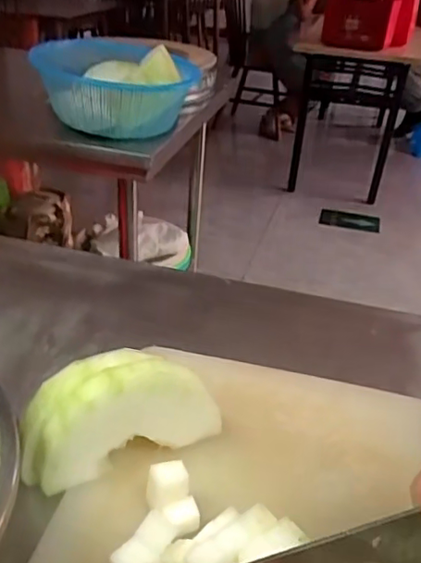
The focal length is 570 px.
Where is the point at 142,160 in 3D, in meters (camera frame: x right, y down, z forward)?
(-0.146, -0.251, 1.248)

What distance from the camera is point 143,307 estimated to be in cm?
71.1

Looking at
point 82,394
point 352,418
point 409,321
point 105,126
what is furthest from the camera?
point 105,126

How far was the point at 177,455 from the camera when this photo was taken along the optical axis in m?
0.487

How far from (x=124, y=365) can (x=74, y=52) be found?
3.773ft

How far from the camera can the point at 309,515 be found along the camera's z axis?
44.6 centimetres

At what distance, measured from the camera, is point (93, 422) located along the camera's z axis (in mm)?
432

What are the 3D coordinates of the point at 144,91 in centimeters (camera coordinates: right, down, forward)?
(-13.3, -37.7, 120.3)

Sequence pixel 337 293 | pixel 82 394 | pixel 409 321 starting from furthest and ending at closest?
pixel 337 293 → pixel 409 321 → pixel 82 394

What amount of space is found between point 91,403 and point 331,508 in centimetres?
21.2

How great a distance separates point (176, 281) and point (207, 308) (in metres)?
0.080

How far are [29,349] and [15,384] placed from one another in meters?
0.050

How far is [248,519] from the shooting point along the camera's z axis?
1.261ft

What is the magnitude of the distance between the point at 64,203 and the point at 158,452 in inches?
65.58

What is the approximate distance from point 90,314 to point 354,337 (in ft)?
1.048

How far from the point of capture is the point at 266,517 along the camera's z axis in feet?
1.268

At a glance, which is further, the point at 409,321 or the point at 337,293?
the point at 337,293

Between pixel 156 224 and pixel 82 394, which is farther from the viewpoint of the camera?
pixel 156 224

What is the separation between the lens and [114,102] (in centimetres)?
121.2

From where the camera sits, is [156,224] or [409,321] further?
[156,224]

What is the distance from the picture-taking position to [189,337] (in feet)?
2.113

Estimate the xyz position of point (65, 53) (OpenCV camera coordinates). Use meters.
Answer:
(-0.337, -0.521, 1.391)

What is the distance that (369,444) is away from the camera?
513 millimetres
